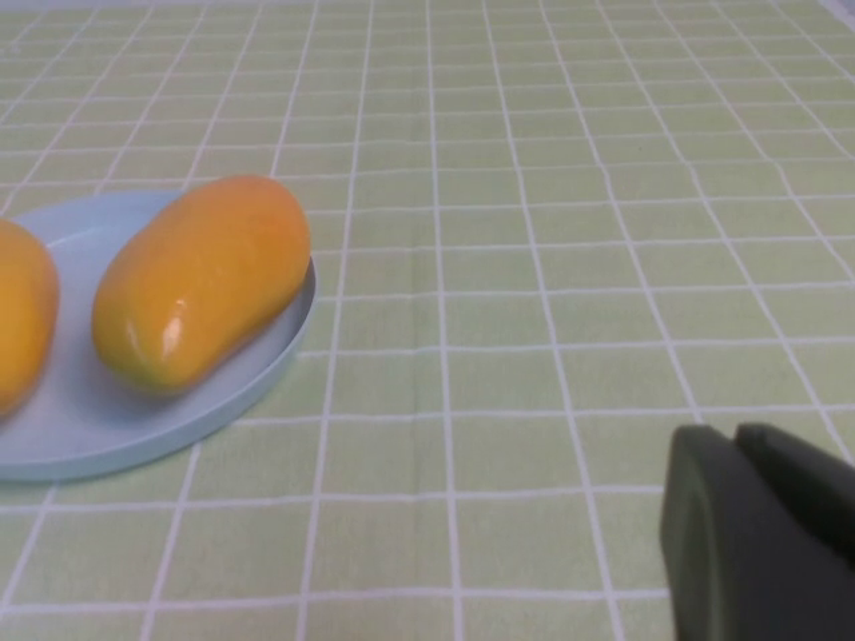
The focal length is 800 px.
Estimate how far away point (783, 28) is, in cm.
62.2
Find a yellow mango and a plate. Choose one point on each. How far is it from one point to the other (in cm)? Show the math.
Yellow mango: at (215, 267), depth ≈ 30.9 cm
Plate: at (84, 426), depth ≈ 31.4 cm
Difference across the image ≈ 8.0 cm
Depth difference = 31.4 - 30.9 = 0.5 cm
Distance = sqrt(difference across the image^2 + depth difference^2) = sqrt(8.0^2 + 0.5^2) = 8.0 cm
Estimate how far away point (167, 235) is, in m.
0.318
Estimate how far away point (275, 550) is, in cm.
26.9
